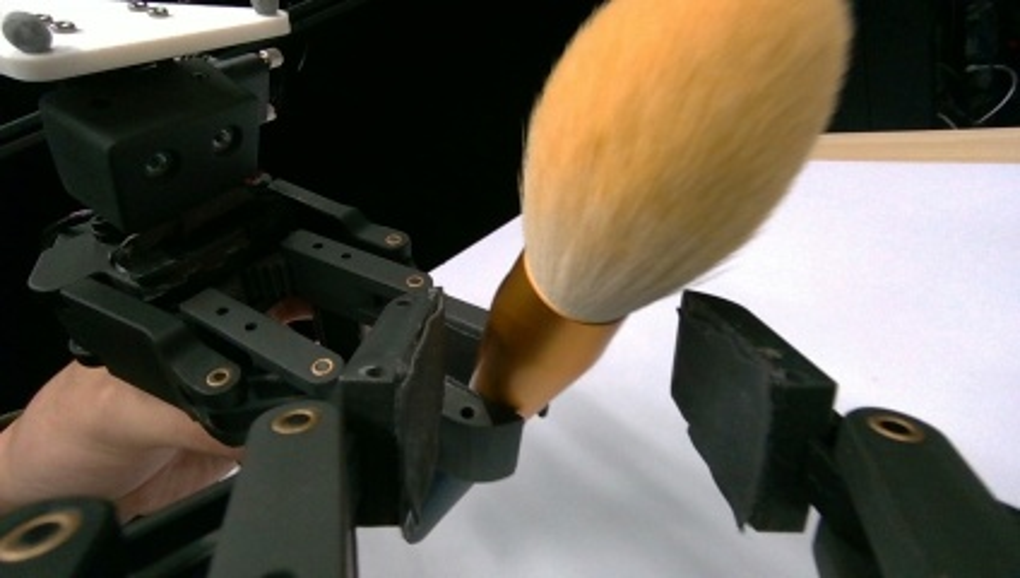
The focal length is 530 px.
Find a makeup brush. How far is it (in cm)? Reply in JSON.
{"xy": [684, 107], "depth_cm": 5.9}
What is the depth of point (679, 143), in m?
0.06
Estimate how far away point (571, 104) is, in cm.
6.9
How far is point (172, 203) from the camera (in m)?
0.14
